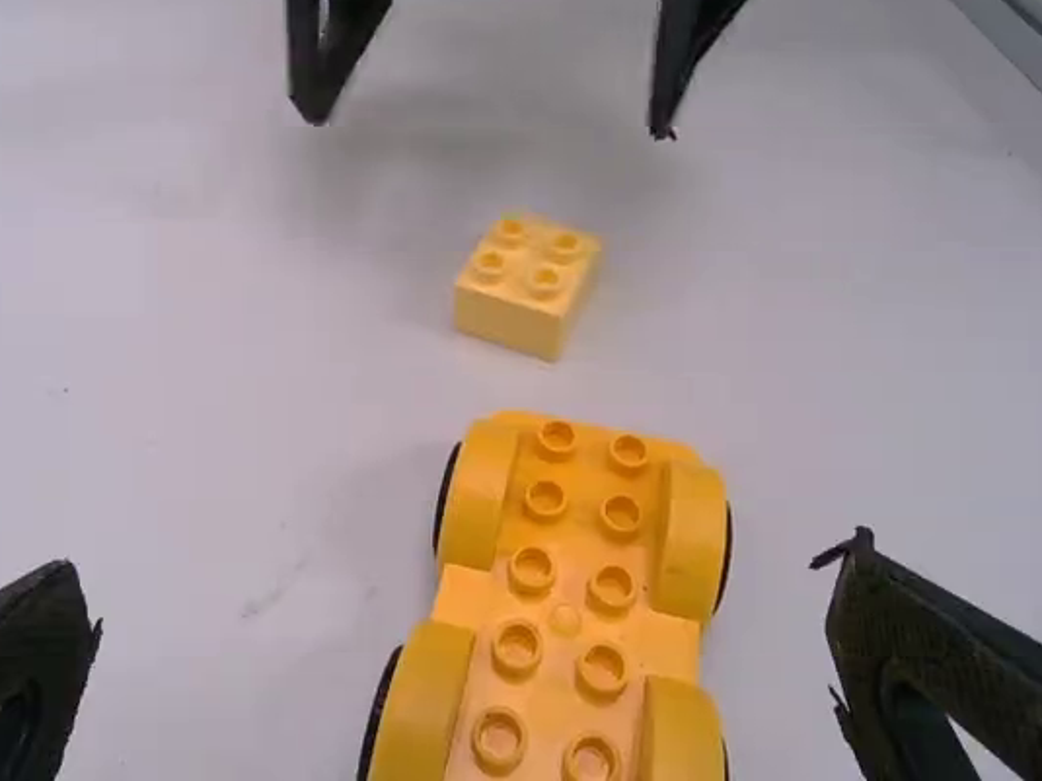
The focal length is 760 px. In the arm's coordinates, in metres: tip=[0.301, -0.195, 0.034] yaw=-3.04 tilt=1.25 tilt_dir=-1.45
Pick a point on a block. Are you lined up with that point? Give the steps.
Block: at (526, 279)
Going straight down, the gripper lands at: (472, 724)
Error right in the image ≈ 0.017 m
Error up in the image ≈ 0.117 m
Image right, in the arm's axes = (cos(yaw), sin(yaw)) = (cos(-3.04), sin(-3.04)) = (-0.995, -0.101)
Image up, in the arm's axes = (-sin(yaw), cos(yaw)) = (0.101, -0.995)
Move = error right * image right + error up * image up = 0.017 * (-0.995, -0.101) + 0.117 * (0.101, -0.995) = (-0.005, -0.118) m
Target = tip + move = (0.301, -0.195) + (-0.005, -0.118) = (0.296, -0.313) m
Distance to move = sqrt((-0.005)^2 + (-0.118)^2) = 0.118 m
Lined up (within 0.02 m)? 0.118 >= 0.02, so no
